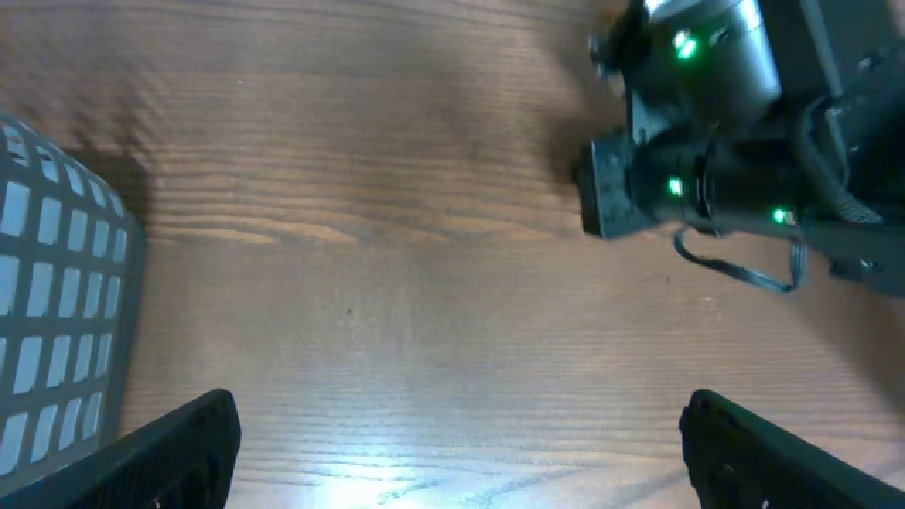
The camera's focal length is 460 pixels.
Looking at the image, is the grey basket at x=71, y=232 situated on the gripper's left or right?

left

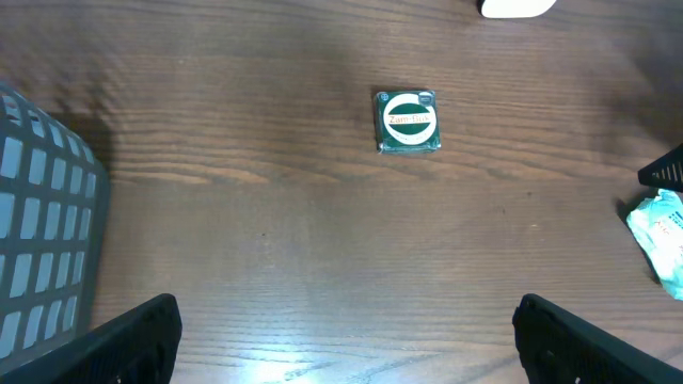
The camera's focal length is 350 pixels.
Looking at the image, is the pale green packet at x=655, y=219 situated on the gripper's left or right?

right

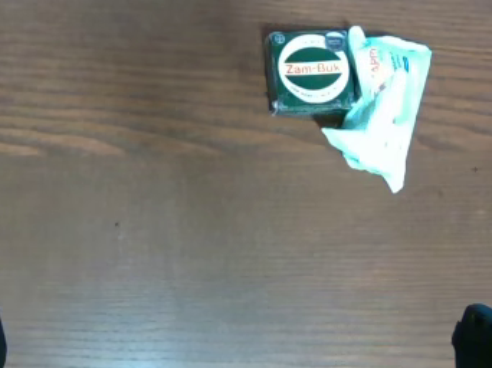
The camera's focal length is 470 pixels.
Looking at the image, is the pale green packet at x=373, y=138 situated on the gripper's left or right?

right

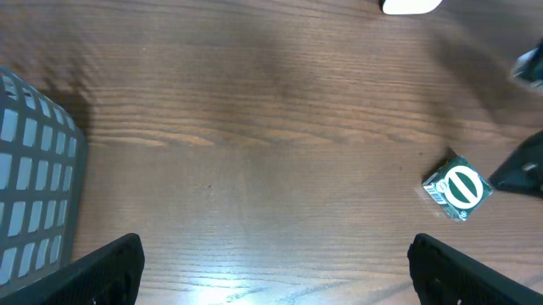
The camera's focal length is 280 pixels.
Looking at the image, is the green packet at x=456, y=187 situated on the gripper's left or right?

right

